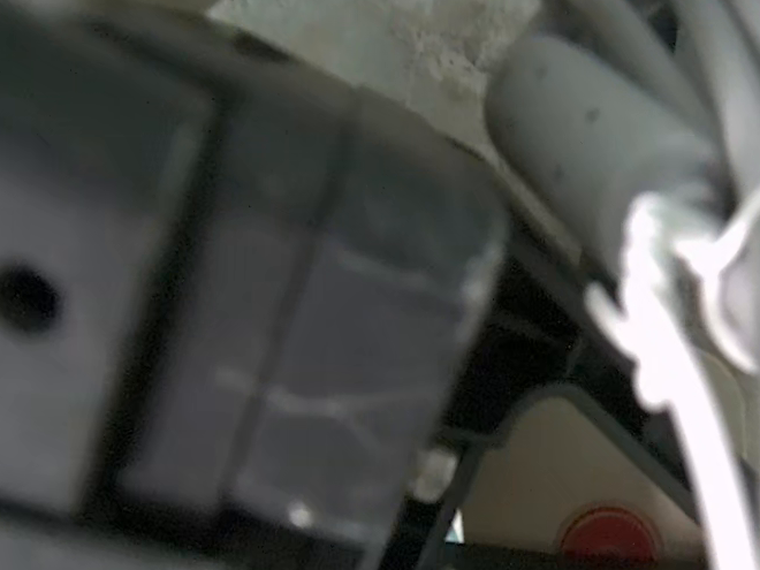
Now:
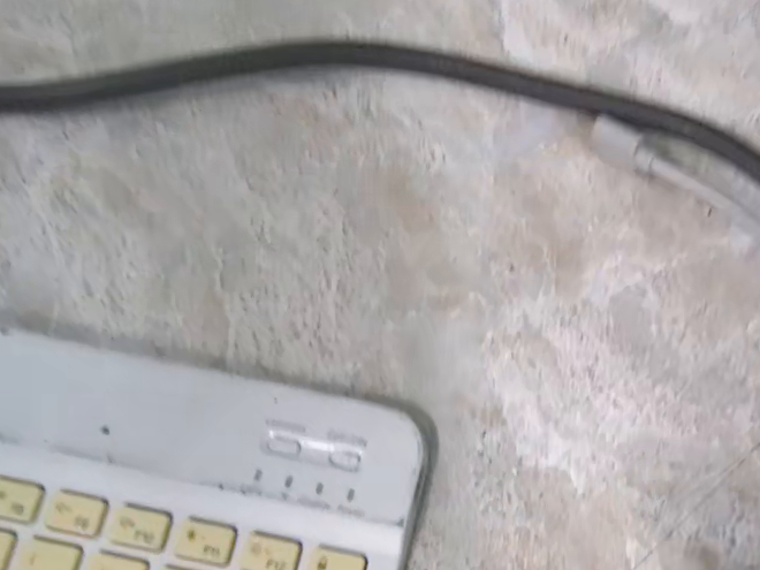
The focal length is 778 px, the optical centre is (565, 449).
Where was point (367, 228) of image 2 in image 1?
out of view
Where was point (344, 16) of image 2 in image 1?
out of view
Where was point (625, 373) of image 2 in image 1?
out of view
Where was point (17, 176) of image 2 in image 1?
out of view
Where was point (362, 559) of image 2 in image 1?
out of view
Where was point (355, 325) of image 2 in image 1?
out of view
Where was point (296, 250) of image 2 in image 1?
out of view
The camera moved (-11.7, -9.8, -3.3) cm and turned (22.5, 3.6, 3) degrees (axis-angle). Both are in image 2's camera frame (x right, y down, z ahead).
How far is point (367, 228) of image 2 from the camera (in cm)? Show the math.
Same point in image 1: out of view, so can't triangulate
Estimated depth ~ 22.4 cm
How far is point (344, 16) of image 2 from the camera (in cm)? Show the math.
Same point in image 1: out of view, so can't triangulate
Estimated depth ~ 24.1 cm
